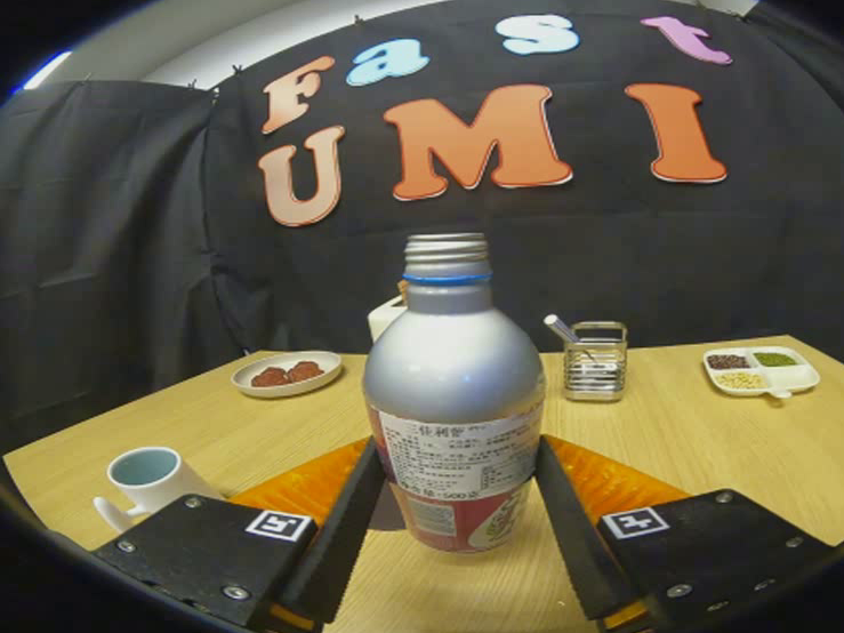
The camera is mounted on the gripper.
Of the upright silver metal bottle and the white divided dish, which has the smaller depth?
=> the upright silver metal bottle
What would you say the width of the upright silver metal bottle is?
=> 5.8 centimeters
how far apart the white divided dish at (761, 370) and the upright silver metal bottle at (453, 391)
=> 50.6 centimeters
